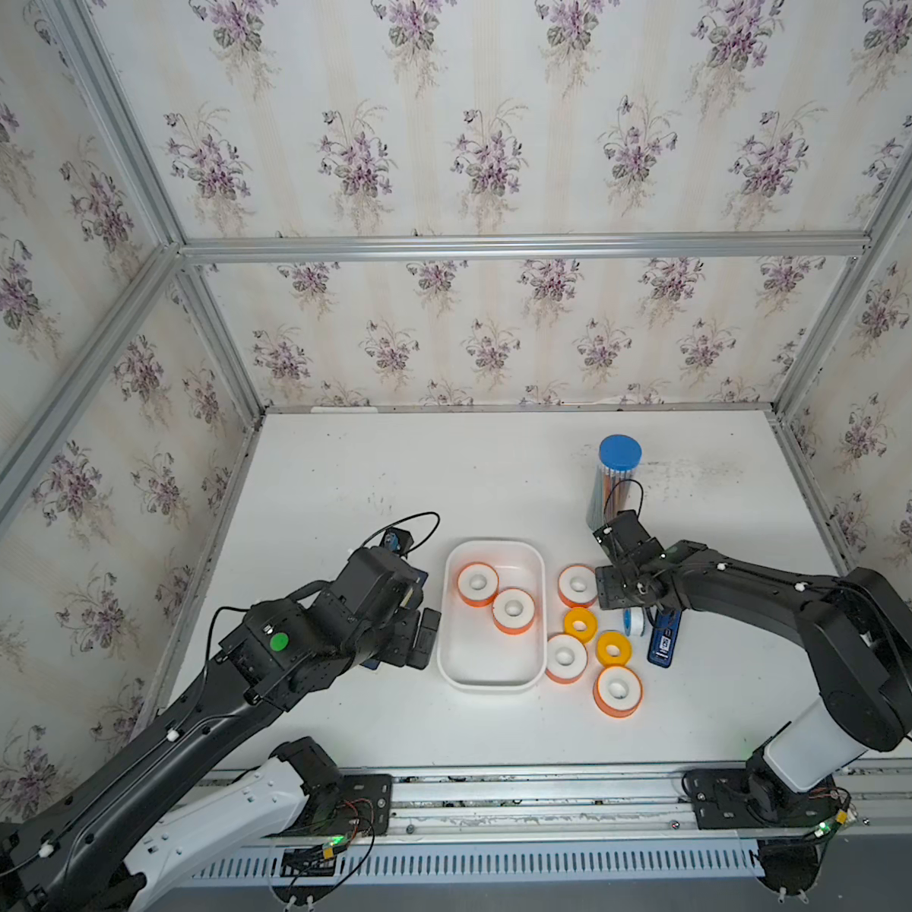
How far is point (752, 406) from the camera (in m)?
1.283
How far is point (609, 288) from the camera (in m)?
1.074
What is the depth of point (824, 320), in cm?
109.5
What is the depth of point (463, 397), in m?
1.257
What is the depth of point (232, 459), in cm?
118.6
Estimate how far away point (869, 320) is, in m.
1.017
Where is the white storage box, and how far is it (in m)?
(492, 613), 0.901 m
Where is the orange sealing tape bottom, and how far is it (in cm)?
(618, 691), 84.5 cm
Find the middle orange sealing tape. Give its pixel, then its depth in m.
(478, 583), 0.950 m
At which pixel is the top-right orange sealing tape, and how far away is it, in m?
(513, 609), 0.926 m
